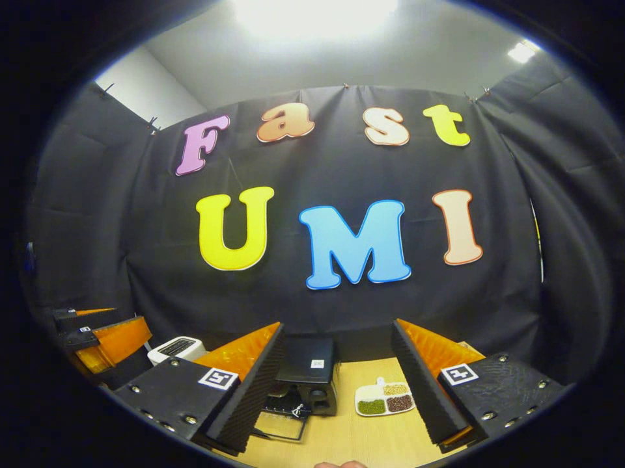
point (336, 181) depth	26.7 in
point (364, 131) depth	27.6 in
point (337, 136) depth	27.9 in
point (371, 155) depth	26.7 in
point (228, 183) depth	28.7 in
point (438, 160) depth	25.3 in
